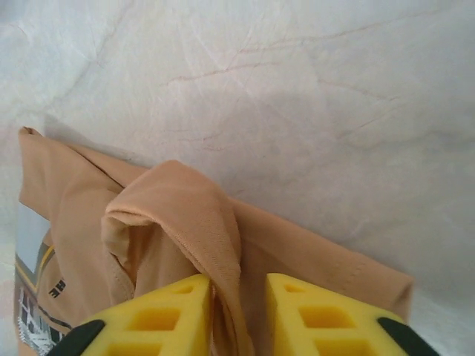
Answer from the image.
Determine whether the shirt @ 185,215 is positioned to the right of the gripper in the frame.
no
